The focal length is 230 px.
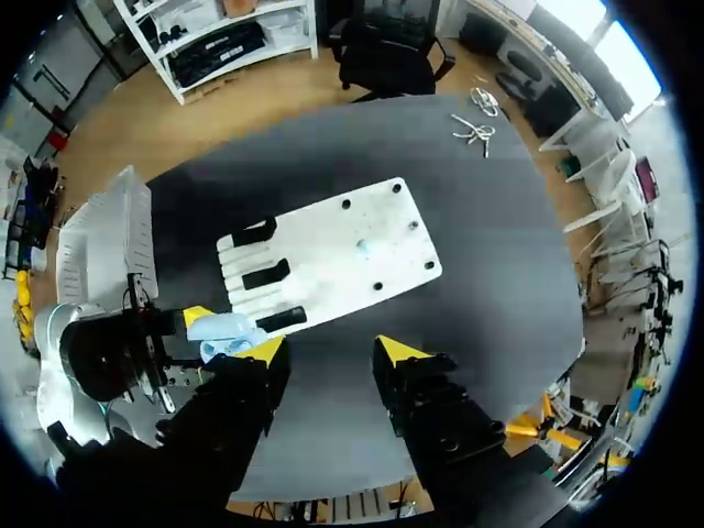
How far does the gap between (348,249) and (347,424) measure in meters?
0.258

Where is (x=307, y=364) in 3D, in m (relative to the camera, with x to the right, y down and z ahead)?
(-0.044, 0.148, 0.293)

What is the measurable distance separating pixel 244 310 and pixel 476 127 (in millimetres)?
553

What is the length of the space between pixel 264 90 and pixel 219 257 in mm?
1555

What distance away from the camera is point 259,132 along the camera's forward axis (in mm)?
359

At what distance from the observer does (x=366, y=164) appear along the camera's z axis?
34.8cm

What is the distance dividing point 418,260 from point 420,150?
19.6cm

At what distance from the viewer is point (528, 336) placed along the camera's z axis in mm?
301

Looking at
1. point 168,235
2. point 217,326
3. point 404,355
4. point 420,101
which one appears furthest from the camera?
point 420,101

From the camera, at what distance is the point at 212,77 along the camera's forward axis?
1199mm

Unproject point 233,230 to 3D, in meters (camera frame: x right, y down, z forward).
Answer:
(-0.159, -0.039, 0.326)

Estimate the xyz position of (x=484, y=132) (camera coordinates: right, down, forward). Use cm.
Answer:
(29.8, -25.5, 36.0)

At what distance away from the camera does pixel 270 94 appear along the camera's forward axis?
4.153 ft

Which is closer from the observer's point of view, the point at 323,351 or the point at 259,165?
the point at 323,351

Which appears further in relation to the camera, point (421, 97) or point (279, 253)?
point (421, 97)

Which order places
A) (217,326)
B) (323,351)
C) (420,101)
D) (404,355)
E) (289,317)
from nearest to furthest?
(404,355), (217,326), (289,317), (323,351), (420,101)

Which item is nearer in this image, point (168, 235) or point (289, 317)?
point (289, 317)

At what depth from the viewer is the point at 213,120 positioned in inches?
48.37

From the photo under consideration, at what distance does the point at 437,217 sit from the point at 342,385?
0.933ft

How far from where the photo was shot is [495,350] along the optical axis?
0.975ft

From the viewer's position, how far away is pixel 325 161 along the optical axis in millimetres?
348

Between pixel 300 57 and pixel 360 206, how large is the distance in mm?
1870

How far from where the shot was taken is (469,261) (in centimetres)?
32.3
